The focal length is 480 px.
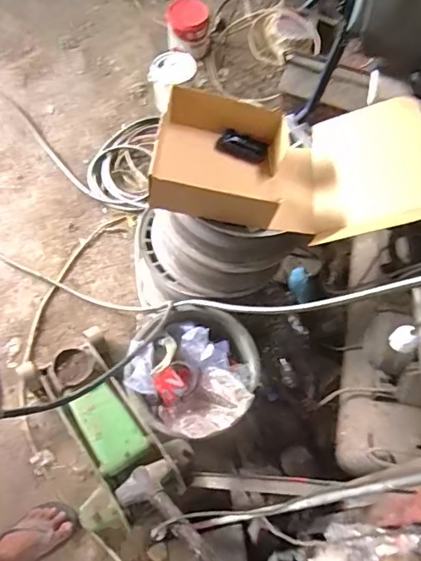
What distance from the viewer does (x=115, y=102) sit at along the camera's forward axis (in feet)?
7.18

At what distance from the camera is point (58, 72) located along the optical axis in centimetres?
224.2

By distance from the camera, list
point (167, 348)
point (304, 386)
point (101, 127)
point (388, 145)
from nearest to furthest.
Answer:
point (388, 145) < point (167, 348) < point (304, 386) < point (101, 127)

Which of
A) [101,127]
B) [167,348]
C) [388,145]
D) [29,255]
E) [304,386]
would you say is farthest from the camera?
[101,127]

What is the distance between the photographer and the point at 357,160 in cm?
110.9

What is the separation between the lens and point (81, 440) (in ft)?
4.50

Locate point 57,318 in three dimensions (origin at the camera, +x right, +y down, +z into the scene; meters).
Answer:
(-0.522, 0.129, 1.648)

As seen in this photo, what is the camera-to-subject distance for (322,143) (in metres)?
1.16

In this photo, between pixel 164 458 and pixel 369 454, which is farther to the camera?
pixel 164 458

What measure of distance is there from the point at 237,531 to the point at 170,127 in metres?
1.05

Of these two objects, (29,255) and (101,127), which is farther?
(101,127)

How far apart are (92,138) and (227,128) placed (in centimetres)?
110.9

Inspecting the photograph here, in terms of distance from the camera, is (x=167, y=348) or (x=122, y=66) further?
(x=122, y=66)

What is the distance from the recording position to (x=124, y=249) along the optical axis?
1.81 m

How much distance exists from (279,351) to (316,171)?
2.210 ft

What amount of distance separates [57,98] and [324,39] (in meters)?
1.21

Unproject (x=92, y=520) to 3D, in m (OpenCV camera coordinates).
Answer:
(-0.304, 0.624, 1.240)

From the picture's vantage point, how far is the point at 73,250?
1800 mm

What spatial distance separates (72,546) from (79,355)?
0.52 metres

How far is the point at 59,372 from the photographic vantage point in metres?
1.44

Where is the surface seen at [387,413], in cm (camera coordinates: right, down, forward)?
(43.0, 32.3, 113.7)

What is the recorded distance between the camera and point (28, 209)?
1.90 meters

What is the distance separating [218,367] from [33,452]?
619mm
